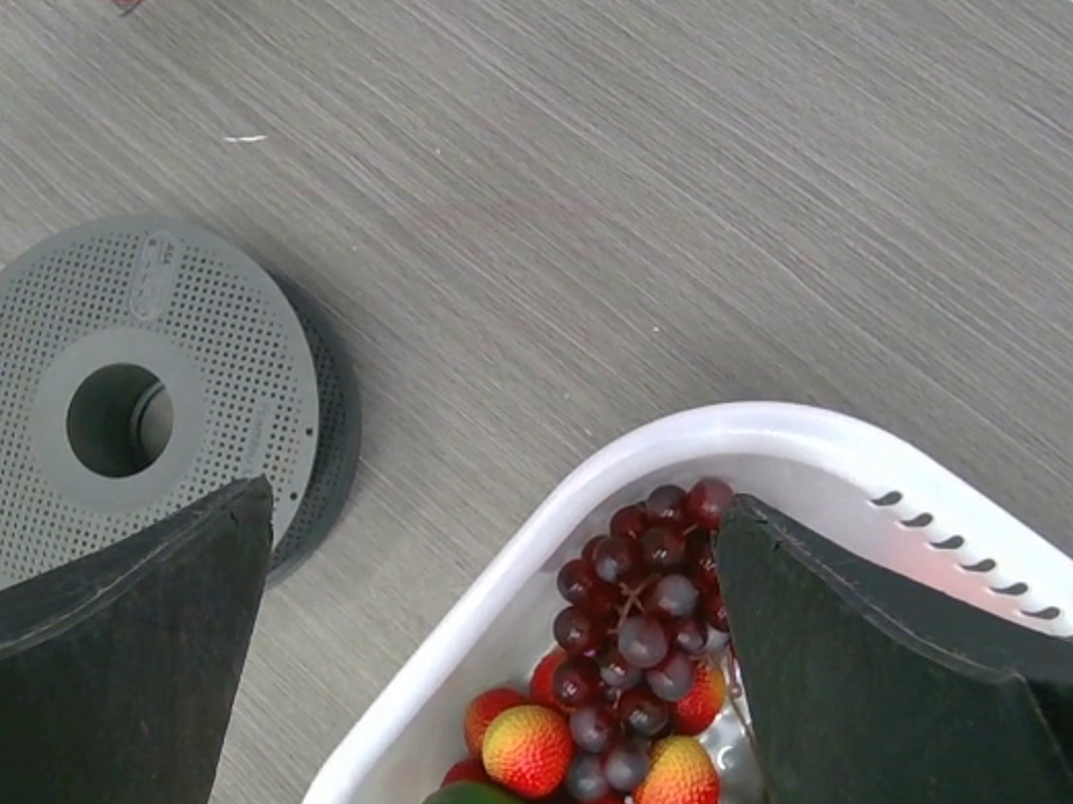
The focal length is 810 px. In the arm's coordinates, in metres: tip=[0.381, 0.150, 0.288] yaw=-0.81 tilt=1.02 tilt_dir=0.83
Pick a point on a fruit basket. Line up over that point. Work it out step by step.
Fruit basket: pixel (827, 469)
Spot straight below the gripper: (535, 512)
Offset right in the image ~ 0.097 m
Offset up in the image ~ 0.014 m
Image right, in the arm's axes = (cos(yaw), sin(yaw)) = (cos(-0.81), sin(-0.81)) = (0.689, -0.724)
Image up, in the arm's axes = (-sin(yaw), cos(yaw)) = (0.724, 0.689)
Move = offset right * image right + offset up * image up = 0.097 * (0.689, -0.724) + 0.014 * (0.724, 0.689) = (0.077, -0.061) m
Target = tip + move = (0.381, 0.150) + (0.077, -0.061) = (0.458, 0.089) m
Length of the move = sqrt(0.077**2 + (-0.061)**2) = 0.098 m
Lined up before moving (within 0.02 m)? 0.098 >= 0.02, so no
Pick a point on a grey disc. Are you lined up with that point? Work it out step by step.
Grey disc: pixel (128, 369)
Spot straight below the gripper: (535, 512)
Offset right in the image ~ -0.205 m
Offset up in the image ~ 0.070 m
Image right, in the arm's axes = (cos(yaw), sin(yaw)) = (cos(-0.81), sin(-0.81)) = (0.689, -0.724)
Image up, in the arm's axes = (-sin(yaw), cos(yaw)) = (0.724, 0.689)
Move = offset right * image right + offset up * image up = -0.205 * (0.689, -0.724) + 0.070 * (0.724, 0.689) = (-0.091, 0.197) m
Target = tip + move = (0.381, 0.150) + (-0.091, 0.197) = (0.290, 0.347) m
Length of the move = sqrt((-0.091)**2 + 0.197**2) = 0.217 m
Lined up (within 0.02 m)? 0.217 >= 0.02, so no
